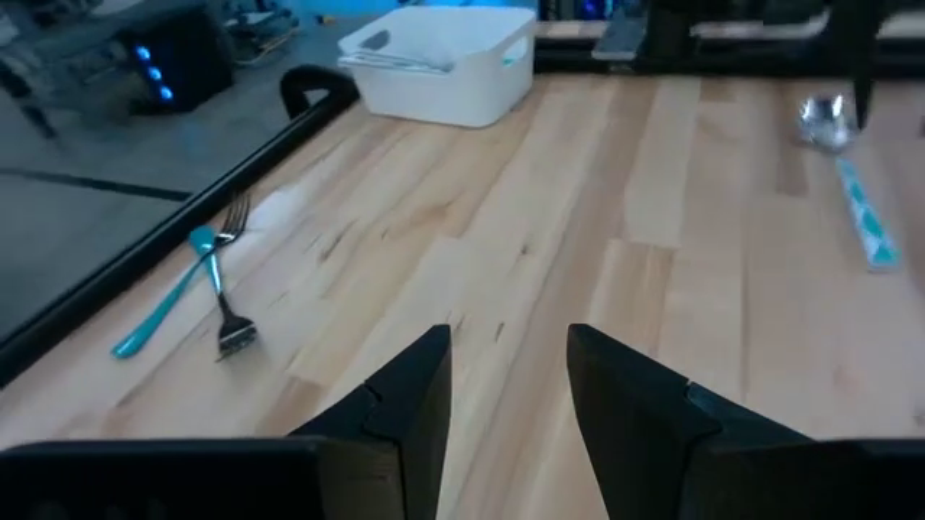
- Say whether the silver fork @ (239, 330) is less than 0.14 m from the pincer tips. Reply YES or NO.
- NO.
